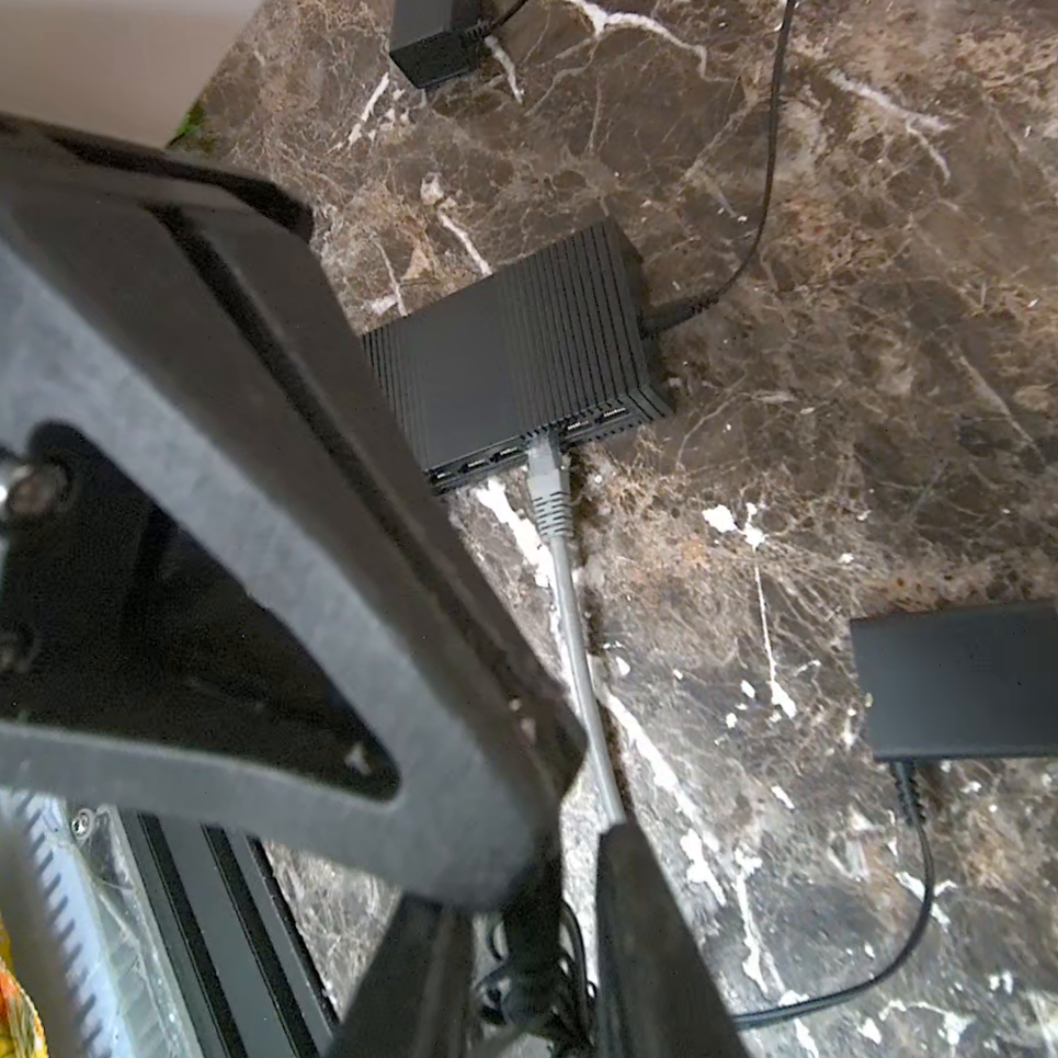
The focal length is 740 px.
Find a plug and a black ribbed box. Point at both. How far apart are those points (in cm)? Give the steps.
Plug: at (436, 31), depth ≈ 33.5 cm
Black ribbed box: at (531, 355), depth ≈ 26.7 cm
Gap in the image plane ≈ 15.2 cm
Depth gap = 33.5 − 26.7 = 6.8 cm
Distance = √(gap in the image plane² + depth gap²) = √(15.2² + 6.8²) = 16.7 cm
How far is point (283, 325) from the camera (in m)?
0.09
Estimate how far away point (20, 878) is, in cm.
35.2
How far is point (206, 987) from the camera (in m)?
0.29
